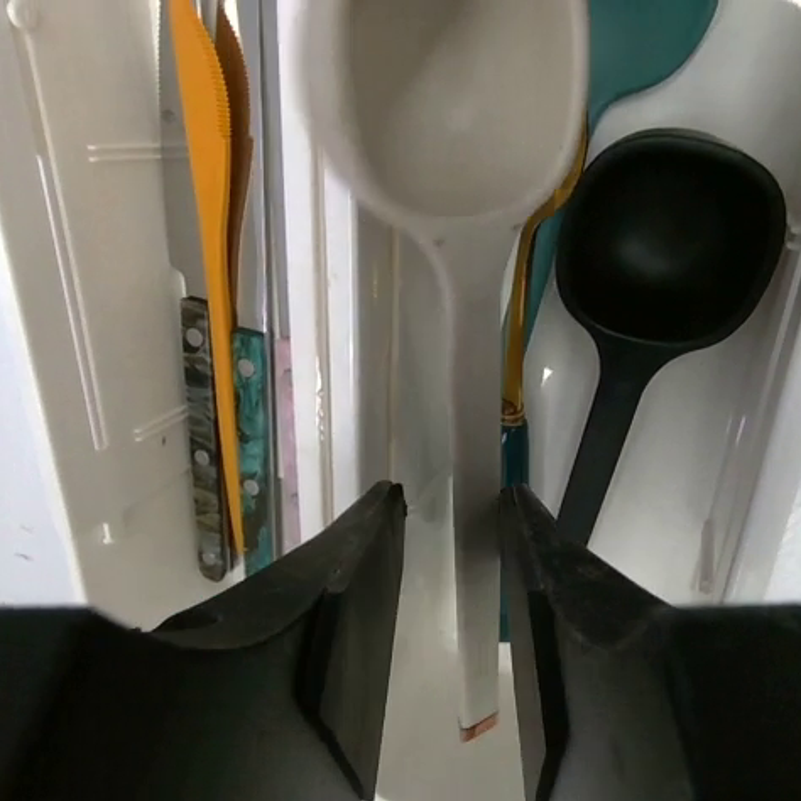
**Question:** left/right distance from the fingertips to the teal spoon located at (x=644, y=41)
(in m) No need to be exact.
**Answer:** 0.04 right

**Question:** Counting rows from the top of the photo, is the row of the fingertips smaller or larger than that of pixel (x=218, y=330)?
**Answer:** larger

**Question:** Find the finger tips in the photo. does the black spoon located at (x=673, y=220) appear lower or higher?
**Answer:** higher

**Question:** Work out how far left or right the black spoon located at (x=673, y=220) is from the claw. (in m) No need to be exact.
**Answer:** 0.05 right

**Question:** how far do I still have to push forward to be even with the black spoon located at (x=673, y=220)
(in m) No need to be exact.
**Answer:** 0.04

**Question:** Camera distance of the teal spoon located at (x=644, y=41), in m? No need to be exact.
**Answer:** 0.14

